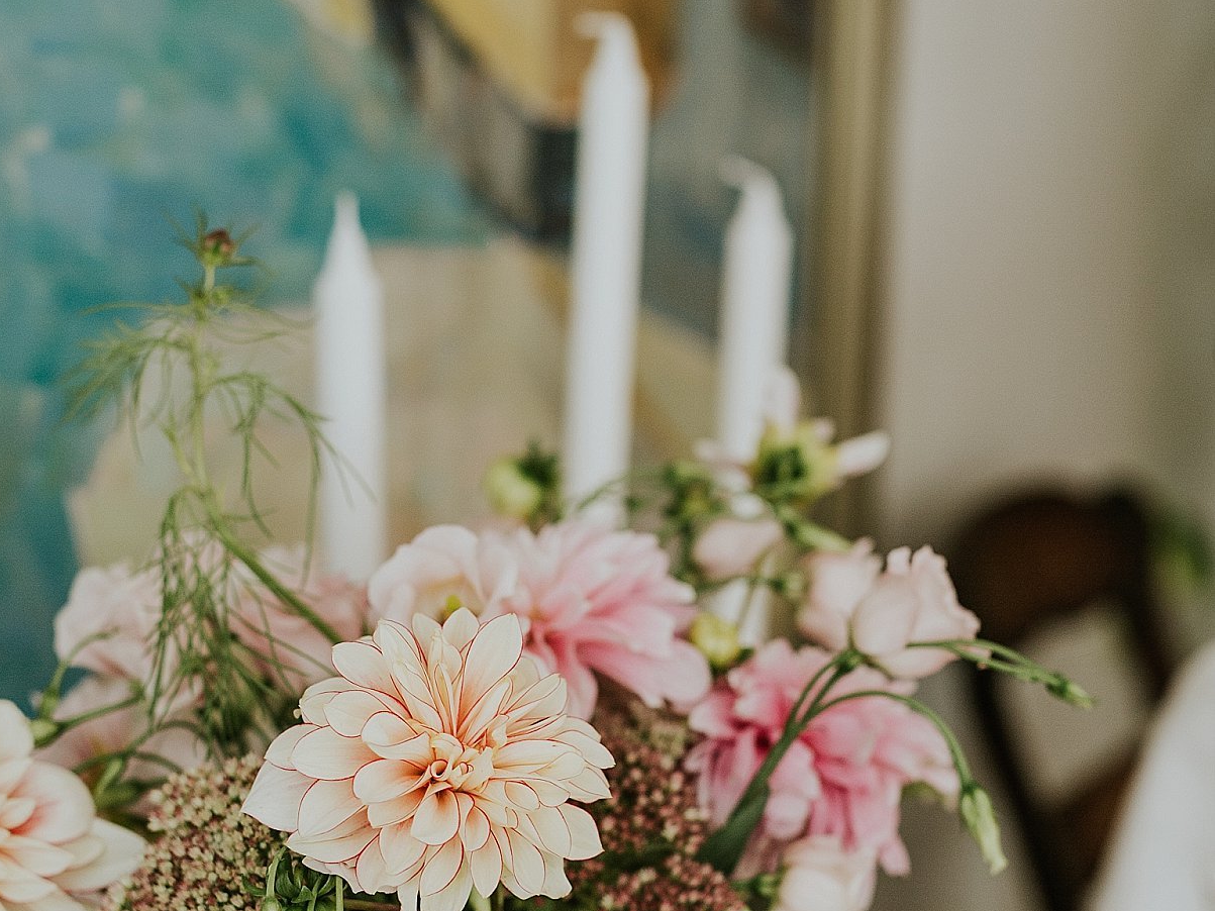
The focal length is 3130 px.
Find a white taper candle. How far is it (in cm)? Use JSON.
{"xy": [605, 258], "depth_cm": 115.5}
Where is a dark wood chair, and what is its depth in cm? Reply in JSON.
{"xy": [1016, 607], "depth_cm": 188.2}
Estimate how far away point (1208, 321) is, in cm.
231.4
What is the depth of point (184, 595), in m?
0.945
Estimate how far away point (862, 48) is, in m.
1.755
